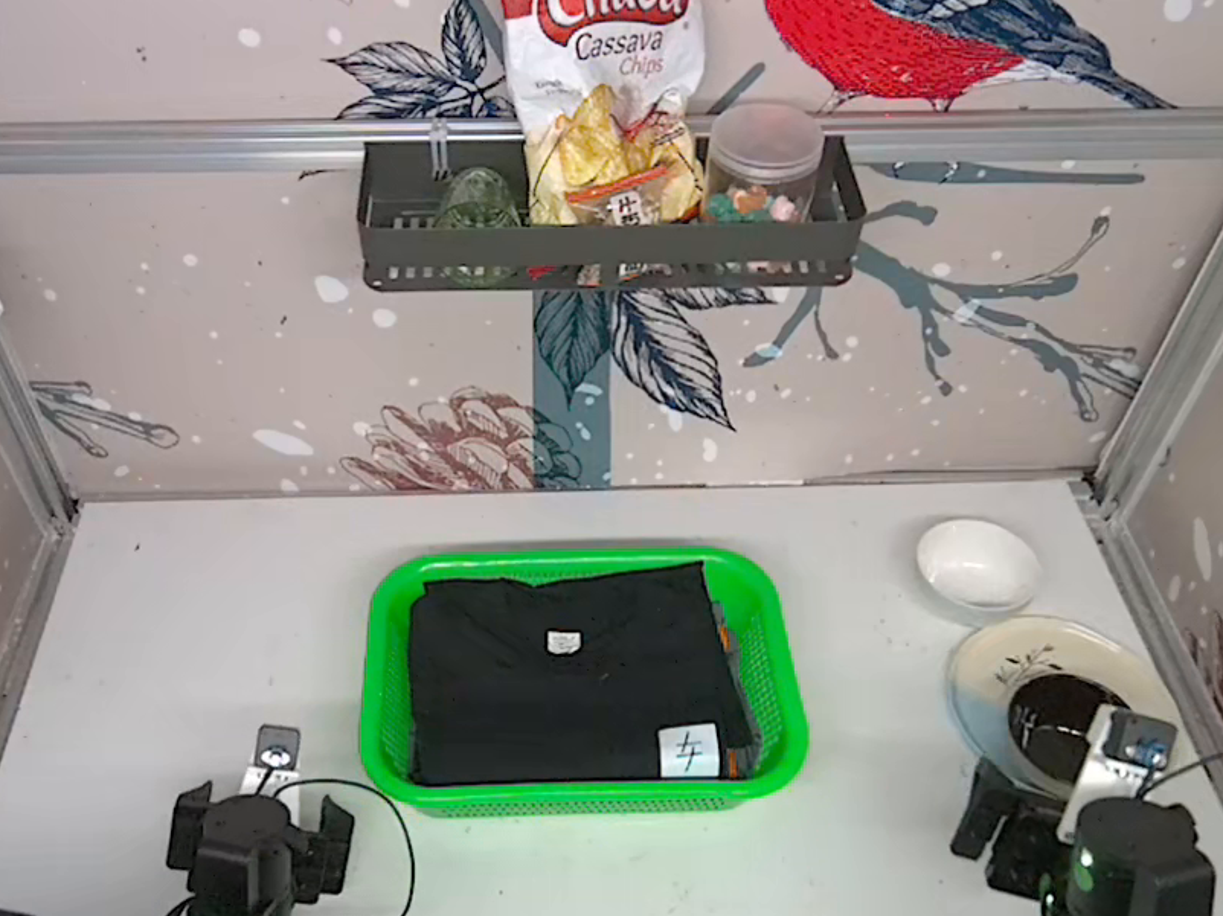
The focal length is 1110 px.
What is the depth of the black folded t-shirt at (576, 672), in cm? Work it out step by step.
Actual size ≈ 31.0 cm
Endpoints: (407, 672), (746, 672)
Size in pixels = 746 − 407 = 339 px
Depth = focal length × actual size ÷ size in pixels = 1110 × 31.0 ÷ 339 = 101.5 cm
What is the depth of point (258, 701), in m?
1.078
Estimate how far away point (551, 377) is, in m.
1.192
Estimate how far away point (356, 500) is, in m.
1.269
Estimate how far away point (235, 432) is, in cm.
122.3
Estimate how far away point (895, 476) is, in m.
1.283
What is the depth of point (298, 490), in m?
1.269
